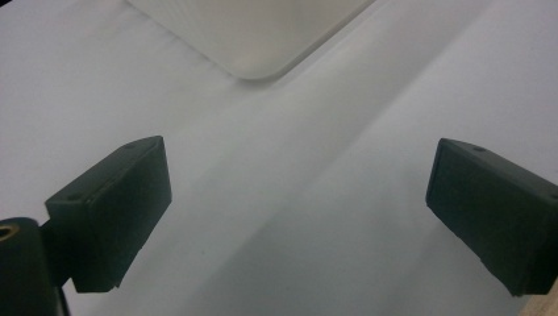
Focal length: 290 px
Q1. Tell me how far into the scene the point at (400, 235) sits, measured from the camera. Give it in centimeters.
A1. 11

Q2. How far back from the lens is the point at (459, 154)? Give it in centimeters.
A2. 8

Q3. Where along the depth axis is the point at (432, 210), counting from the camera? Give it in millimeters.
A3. 108

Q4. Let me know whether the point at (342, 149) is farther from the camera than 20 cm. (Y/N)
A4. N

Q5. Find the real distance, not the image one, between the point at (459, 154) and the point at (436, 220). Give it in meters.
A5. 0.04

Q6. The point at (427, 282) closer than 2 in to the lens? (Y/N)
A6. N

